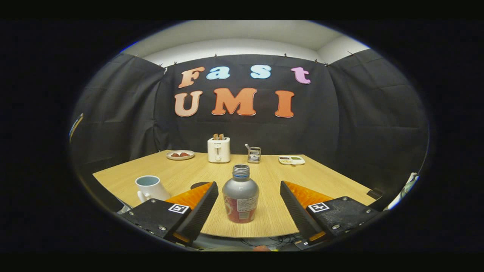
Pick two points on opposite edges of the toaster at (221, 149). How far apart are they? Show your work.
Actual size ≈ 13.9 cm
Endpoints: (207, 150), (230, 149)
Apparent size = √((230 − 207)² + (150 − 149)²) = 23 px
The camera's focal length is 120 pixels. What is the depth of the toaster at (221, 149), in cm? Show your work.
Distance = focal length × actual size / apparent size = 120 × 13.9 / 23 = 72.5 cm
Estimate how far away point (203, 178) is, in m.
0.499
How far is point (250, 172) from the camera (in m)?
0.597
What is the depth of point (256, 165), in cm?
71.0
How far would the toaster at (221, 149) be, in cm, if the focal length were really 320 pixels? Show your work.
Distance = focal length × actual size / apparent size = 320 × 13.9 / 23 = 193.4 cm
